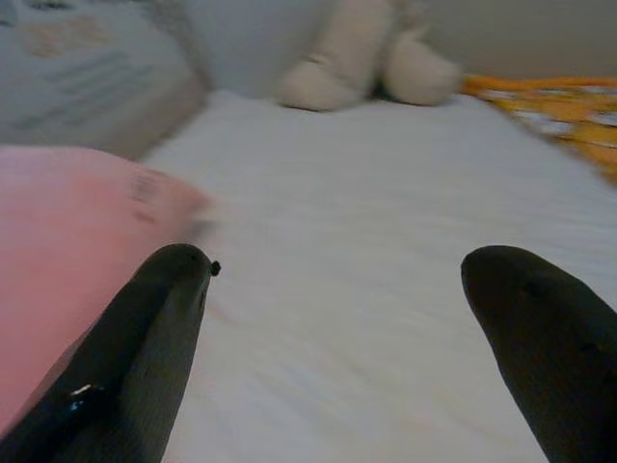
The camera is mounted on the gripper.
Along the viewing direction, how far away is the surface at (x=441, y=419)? 284 millimetres
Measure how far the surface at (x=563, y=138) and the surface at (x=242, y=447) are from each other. 793 millimetres
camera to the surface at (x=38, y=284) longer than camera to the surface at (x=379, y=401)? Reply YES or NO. NO
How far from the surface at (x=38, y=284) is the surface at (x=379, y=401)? 245 millimetres
